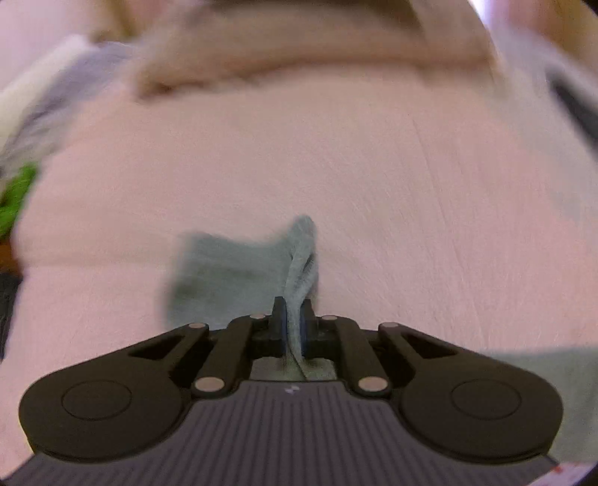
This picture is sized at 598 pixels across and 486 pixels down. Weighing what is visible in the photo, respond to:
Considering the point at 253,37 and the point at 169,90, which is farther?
the point at 169,90

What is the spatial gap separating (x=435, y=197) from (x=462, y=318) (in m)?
0.119

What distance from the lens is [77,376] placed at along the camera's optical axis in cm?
5.1

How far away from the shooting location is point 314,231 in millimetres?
239

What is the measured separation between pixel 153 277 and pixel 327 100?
316mm

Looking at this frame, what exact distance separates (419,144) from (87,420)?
1.133 feet

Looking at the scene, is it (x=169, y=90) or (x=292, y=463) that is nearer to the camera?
(x=292, y=463)

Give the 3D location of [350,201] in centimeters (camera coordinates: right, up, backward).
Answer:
(5.3, 3.3, -25.2)

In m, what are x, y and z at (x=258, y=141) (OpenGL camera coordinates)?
(-0.042, 0.117, -0.325)

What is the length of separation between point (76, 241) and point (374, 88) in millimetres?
474

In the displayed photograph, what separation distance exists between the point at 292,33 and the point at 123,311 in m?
0.460

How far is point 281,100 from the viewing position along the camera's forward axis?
377 millimetres

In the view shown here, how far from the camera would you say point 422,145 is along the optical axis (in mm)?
285

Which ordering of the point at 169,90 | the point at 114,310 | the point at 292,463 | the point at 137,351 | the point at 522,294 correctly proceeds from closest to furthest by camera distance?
the point at 292,463 → the point at 137,351 → the point at 522,294 → the point at 114,310 → the point at 169,90

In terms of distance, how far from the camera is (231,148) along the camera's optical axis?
324mm

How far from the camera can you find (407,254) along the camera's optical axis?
214 mm

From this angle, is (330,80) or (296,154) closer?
(296,154)

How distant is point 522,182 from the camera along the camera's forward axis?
9.33 inches

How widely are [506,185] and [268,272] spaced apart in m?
0.267

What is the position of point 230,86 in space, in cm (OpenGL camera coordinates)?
(-11.1, 26.5, -43.3)

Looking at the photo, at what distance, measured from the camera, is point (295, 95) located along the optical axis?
38.2 centimetres

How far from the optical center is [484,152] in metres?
0.270

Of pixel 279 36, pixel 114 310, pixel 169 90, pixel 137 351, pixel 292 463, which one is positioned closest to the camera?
pixel 292 463
